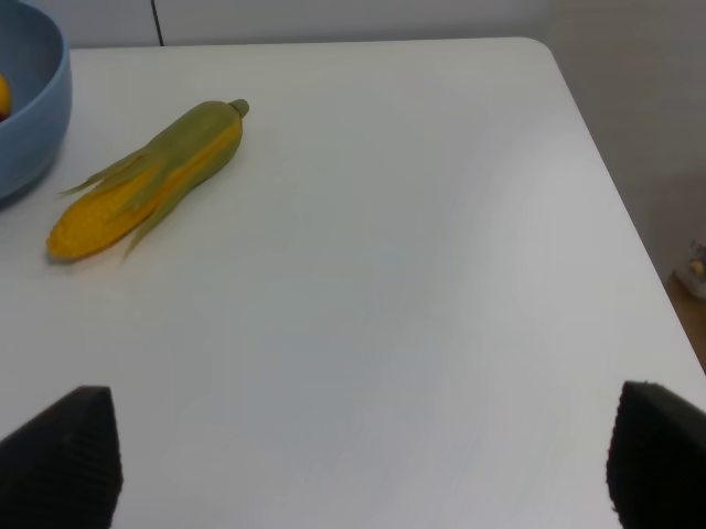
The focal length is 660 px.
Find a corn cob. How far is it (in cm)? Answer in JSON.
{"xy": [143, 186], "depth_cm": 48.1}
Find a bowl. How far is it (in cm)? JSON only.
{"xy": [35, 68], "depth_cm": 52.5}
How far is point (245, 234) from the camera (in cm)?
50.5
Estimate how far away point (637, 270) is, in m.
0.486
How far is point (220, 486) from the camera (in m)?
0.383
